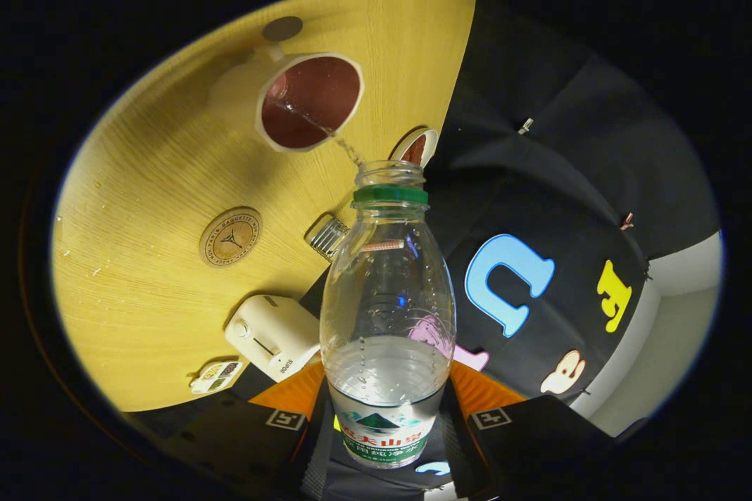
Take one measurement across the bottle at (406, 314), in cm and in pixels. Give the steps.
Actual size ≈ 5.9 cm
Opposite edges: (321, 309), (455, 317)
Size in pixels = √((455 - 321)² + (317 - 309)²) = 134 px
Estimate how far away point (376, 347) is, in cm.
8.6
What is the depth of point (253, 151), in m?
0.194
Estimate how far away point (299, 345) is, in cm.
31.6
